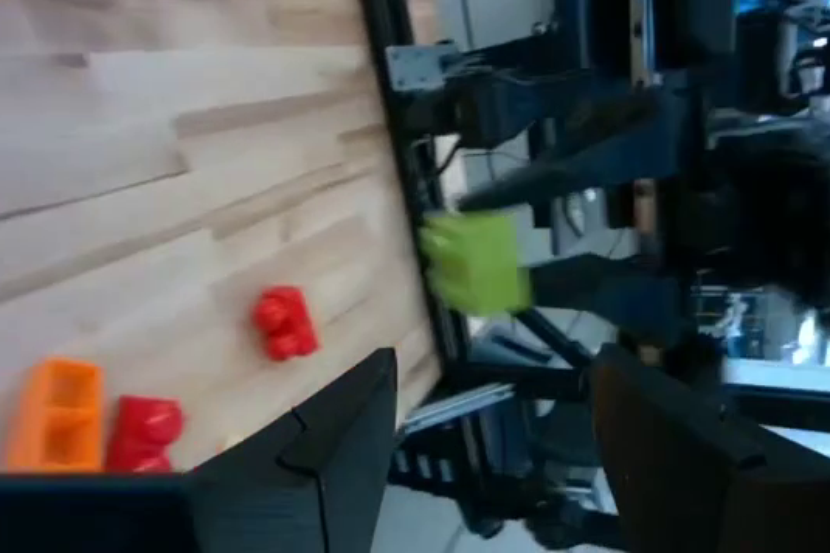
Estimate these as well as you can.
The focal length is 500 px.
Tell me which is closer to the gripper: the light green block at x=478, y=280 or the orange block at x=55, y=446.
the light green block
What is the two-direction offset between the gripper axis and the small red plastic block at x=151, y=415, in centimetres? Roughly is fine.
left by 21 centimeters / down by 14 centimeters
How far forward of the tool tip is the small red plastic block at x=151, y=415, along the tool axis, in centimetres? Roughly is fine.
18 centimeters
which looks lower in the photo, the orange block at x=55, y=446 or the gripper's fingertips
the orange block at x=55, y=446
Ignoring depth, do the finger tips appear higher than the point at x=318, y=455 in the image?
yes
